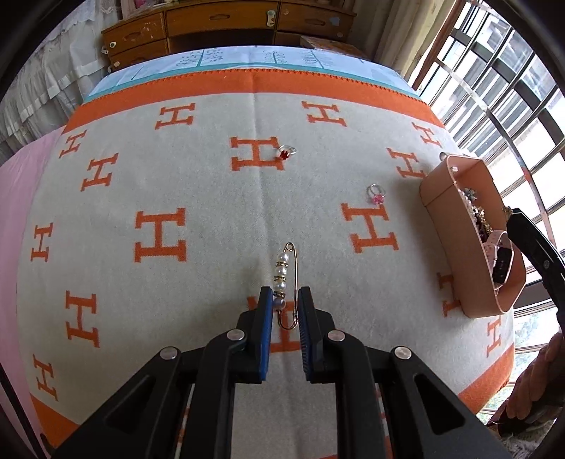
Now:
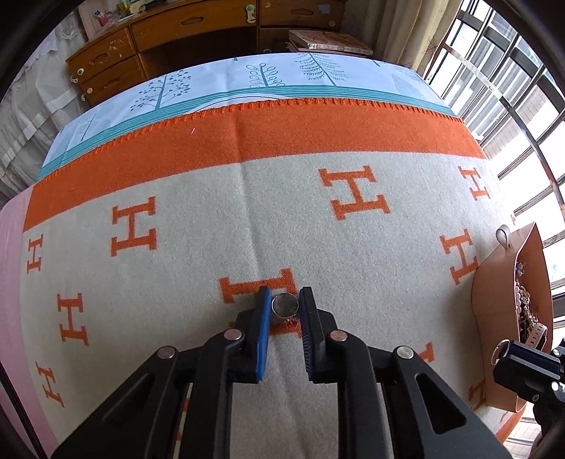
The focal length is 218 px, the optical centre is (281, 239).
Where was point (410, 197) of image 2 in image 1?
[364, 124]
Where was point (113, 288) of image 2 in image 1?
[151, 144]
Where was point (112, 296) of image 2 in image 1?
[148, 148]
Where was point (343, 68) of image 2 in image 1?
[333, 60]
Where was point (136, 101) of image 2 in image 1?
[181, 61]
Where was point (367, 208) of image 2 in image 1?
[331, 121]
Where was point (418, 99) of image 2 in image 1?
[387, 83]
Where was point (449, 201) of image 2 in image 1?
[398, 134]
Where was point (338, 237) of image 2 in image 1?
[310, 129]
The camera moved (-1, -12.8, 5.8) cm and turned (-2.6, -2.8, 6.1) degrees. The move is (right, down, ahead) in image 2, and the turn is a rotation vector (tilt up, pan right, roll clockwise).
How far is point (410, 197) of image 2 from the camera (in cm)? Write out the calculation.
Match in image 1: (364, 124)
Lens distortion: too large to triangulate
Estimated depth ≈ 15.6 cm
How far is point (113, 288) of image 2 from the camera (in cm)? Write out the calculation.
Match in image 1: (151, 144)
Lens distortion: too large to triangulate
Estimated depth ≈ 12.2 cm
